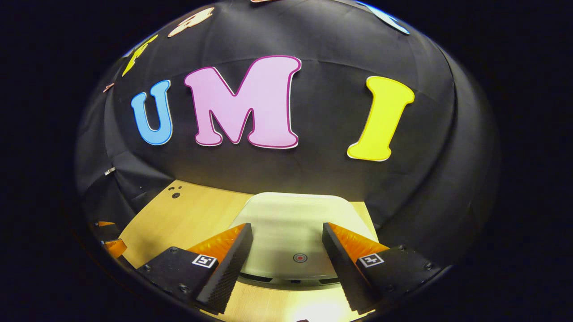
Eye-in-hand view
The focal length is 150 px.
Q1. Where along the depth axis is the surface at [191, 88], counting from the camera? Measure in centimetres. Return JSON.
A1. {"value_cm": 30.7}

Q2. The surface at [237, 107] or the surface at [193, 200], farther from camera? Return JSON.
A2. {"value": "surface at [193, 200]"}

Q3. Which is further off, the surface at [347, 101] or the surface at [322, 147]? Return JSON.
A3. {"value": "surface at [322, 147]"}

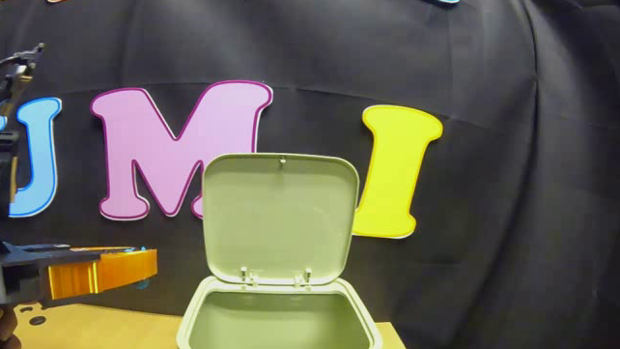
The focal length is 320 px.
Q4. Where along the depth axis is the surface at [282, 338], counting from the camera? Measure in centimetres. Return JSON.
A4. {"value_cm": 43.3}

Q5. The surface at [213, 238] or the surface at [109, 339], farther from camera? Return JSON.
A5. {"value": "surface at [109, 339]"}

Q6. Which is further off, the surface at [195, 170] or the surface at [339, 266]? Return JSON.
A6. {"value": "surface at [195, 170]"}

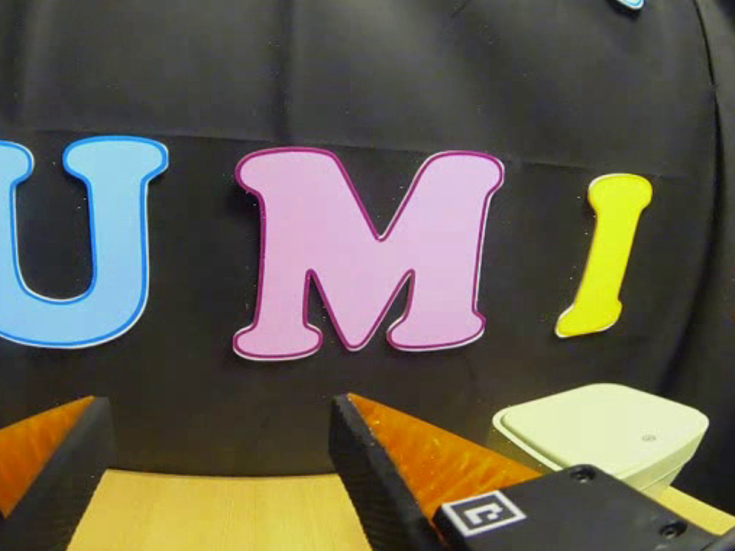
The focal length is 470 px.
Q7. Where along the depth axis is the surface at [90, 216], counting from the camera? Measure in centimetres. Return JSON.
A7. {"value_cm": 44.4}

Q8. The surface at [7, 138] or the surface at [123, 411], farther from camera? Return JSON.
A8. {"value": "surface at [123, 411]"}

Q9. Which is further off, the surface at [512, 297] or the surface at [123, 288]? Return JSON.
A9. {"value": "surface at [512, 297]"}

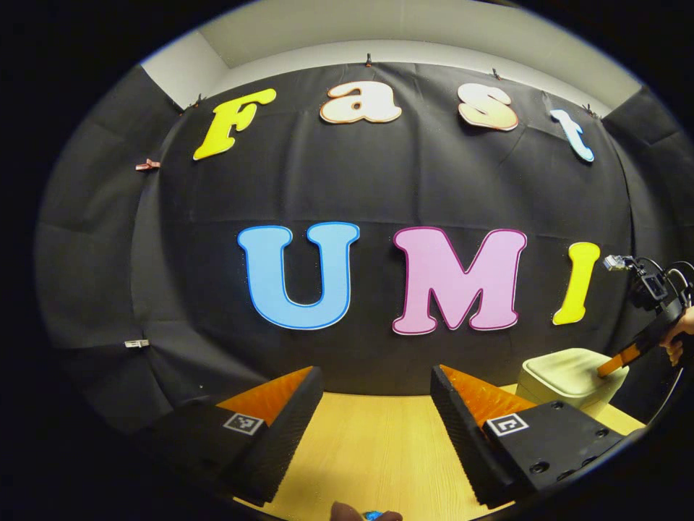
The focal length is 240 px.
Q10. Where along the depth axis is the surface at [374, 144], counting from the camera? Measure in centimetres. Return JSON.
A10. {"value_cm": 50.7}

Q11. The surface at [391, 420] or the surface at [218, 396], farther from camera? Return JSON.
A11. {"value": "surface at [218, 396]"}

